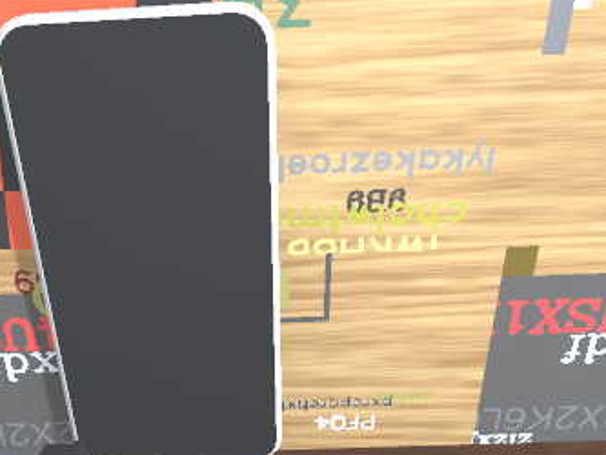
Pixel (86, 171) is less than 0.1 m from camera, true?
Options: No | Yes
No
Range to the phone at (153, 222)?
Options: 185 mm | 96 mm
185 mm
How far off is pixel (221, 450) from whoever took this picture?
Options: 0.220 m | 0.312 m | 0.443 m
0.220 m
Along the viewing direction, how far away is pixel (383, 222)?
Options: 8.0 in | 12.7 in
8.0 in
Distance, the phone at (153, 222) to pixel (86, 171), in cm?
2.3 cm
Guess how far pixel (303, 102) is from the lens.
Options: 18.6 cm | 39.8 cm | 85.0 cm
18.6 cm
